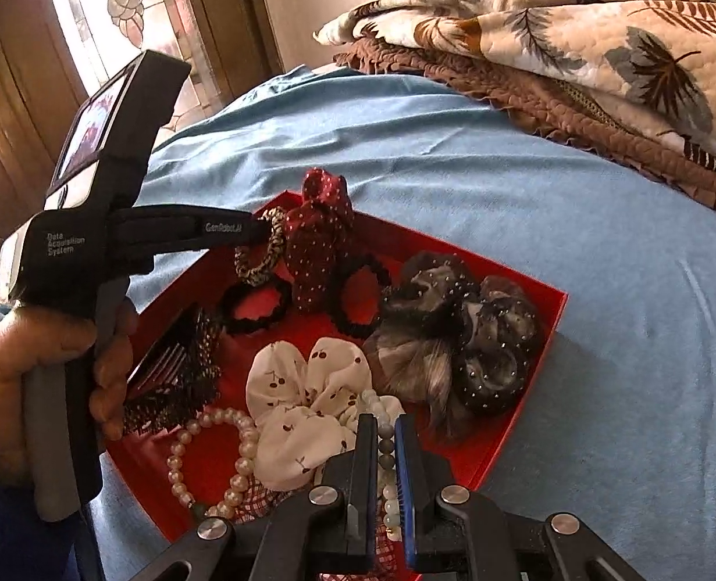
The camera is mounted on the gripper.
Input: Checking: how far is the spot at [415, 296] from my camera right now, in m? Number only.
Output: 0.189
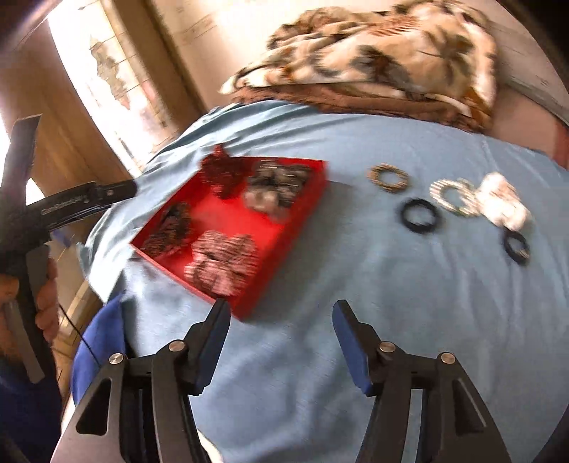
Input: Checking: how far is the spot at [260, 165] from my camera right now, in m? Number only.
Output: 0.298
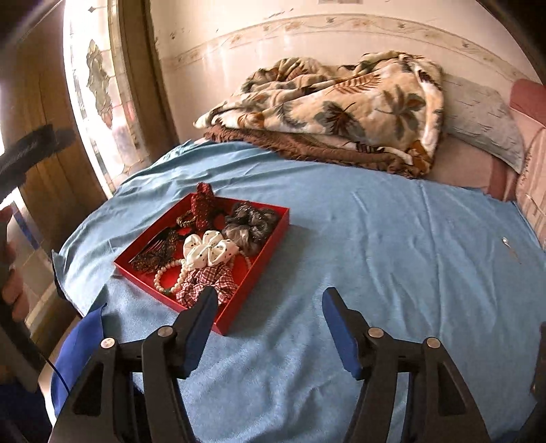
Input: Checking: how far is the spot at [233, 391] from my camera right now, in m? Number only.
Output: 0.179
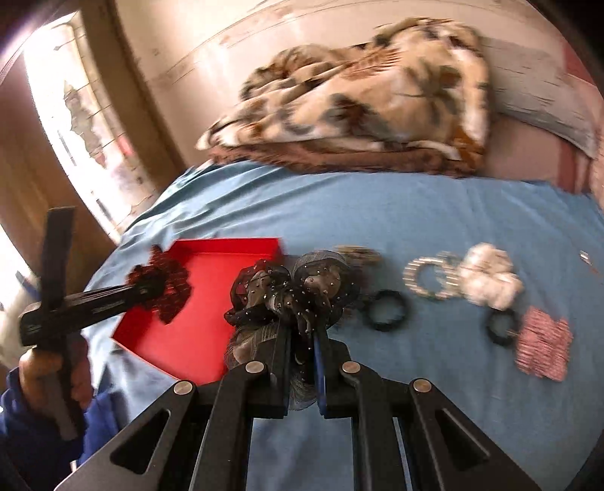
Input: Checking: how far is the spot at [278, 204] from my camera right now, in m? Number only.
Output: 0.478
